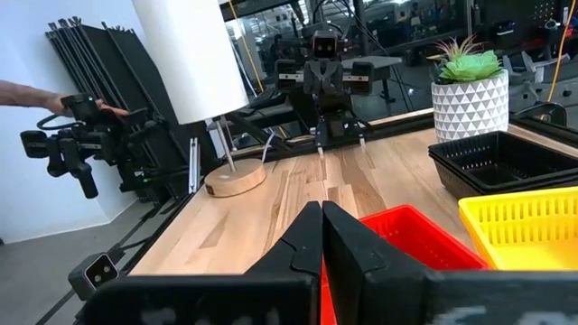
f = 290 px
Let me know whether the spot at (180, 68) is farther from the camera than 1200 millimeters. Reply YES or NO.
NO
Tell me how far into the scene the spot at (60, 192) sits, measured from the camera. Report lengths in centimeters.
Around 275.2 centimeters.
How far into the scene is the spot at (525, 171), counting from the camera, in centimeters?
Its depth is about 40.1 centimeters.
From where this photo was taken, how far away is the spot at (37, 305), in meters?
It's roughly 1.910 meters from the lens.
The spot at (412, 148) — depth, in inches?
The camera is 25.4 inches from the spot at (412, 148).
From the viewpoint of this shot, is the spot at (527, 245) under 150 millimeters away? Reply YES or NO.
NO
